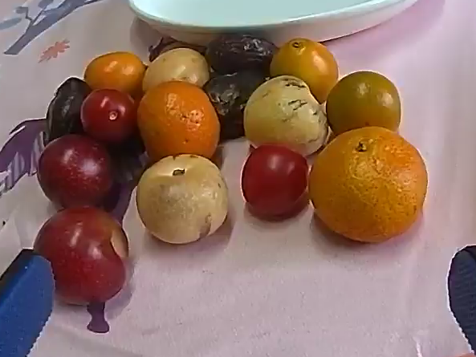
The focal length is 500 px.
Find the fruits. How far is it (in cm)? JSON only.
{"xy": [207, 143], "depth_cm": 23.5}
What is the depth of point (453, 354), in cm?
14.4
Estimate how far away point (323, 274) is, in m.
0.19
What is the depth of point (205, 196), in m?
0.20
